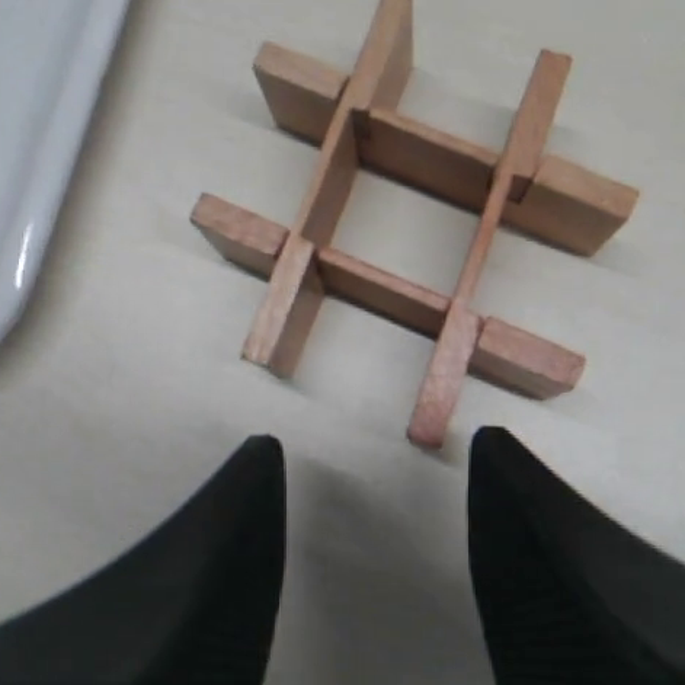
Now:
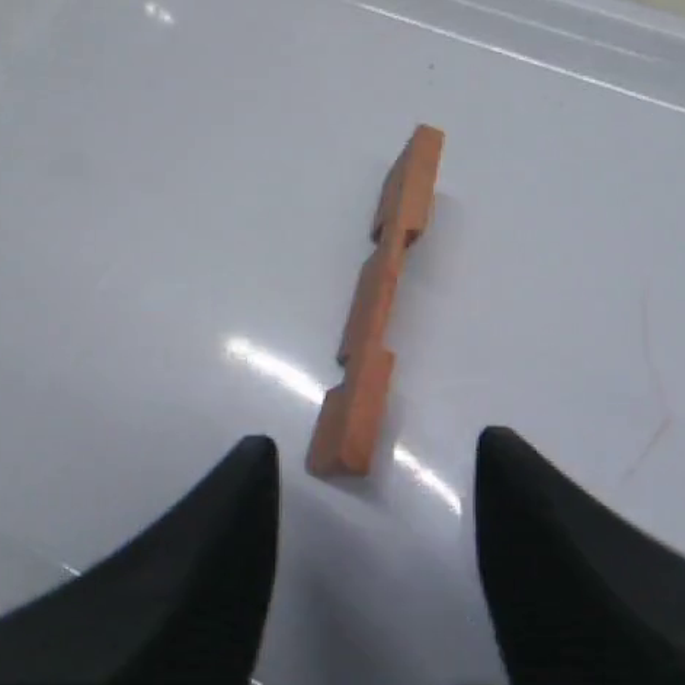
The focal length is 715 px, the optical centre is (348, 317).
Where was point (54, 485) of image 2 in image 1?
out of view
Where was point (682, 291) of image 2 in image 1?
out of view
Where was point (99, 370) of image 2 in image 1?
out of view
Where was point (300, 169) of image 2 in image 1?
out of view
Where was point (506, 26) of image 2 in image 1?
out of view
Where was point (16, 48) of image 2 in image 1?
out of view
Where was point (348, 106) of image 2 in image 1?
out of view
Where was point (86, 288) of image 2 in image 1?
out of view
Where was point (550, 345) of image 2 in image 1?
out of view
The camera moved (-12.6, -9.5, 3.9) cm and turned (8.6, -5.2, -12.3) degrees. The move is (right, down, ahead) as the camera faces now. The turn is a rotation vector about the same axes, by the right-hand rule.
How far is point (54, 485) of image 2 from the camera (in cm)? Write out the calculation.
Same point in image 1: out of view, so can't triangulate
Estimated depth: about 16.2 cm
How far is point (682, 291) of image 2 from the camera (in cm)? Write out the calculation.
Same point in image 1: out of view, so can't triangulate
Estimated depth: about 16.2 cm
